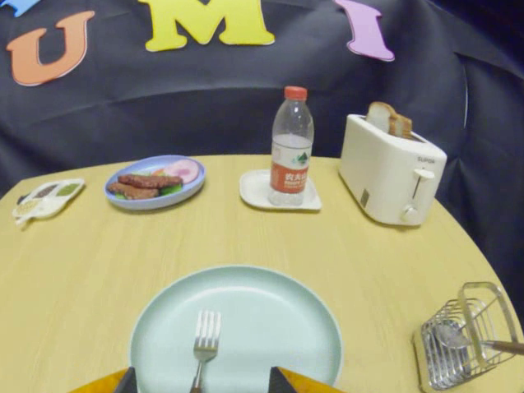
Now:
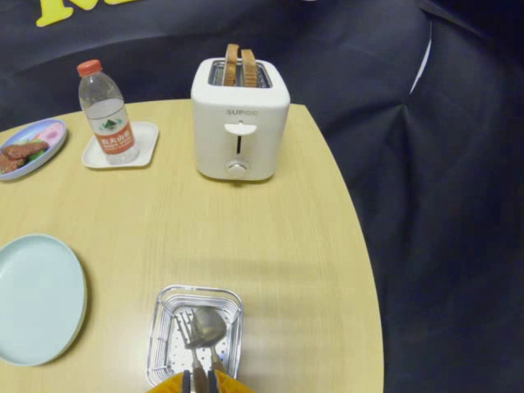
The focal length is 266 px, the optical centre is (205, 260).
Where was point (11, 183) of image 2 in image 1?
[142, 214]
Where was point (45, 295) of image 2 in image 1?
[260, 341]
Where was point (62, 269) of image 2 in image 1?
[280, 307]
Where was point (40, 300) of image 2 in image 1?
[252, 349]
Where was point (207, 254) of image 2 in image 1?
[412, 286]
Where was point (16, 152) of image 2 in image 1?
[147, 180]
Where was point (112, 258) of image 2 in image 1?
[332, 295]
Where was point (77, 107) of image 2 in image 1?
[184, 155]
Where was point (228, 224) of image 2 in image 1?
[413, 261]
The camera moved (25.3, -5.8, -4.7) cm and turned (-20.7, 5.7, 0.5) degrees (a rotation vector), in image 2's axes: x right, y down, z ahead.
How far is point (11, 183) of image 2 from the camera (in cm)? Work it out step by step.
Same point in image 1: (142, 214)
Lens distortion: too large to triangulate
Depth by eye ≈ 42.7 cm
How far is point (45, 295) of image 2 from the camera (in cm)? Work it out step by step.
Same point in image 1: (260, 341)
Lens distortion: too large to triangulate
Depth by eye ≈ 32.1 cm
